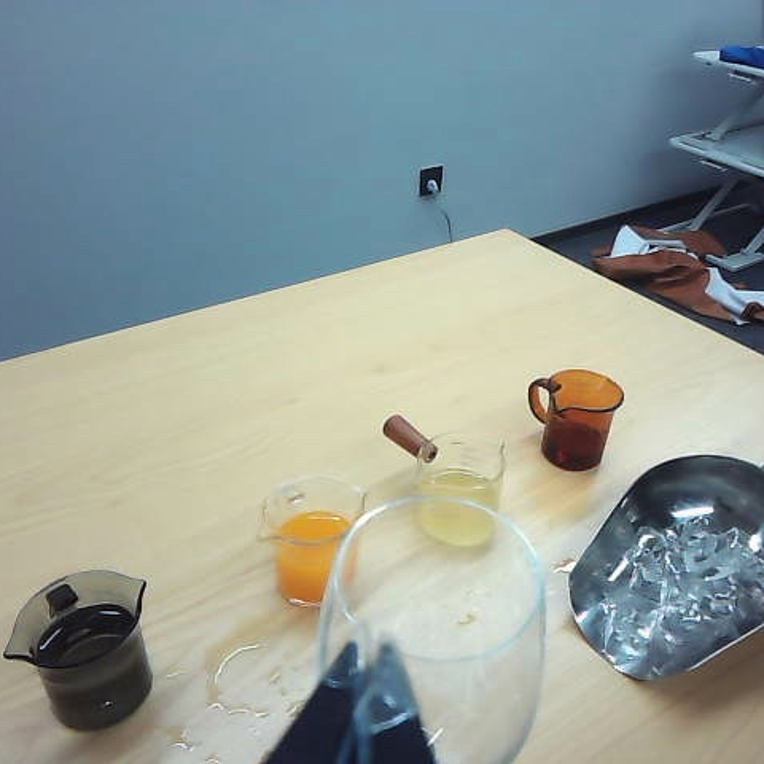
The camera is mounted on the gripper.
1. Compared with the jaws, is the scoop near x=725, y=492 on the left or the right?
right
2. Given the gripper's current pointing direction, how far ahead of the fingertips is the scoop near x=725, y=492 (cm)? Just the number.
33.2
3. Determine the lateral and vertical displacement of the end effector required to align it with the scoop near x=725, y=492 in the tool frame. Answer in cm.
right by 20.3, then down by 22.4
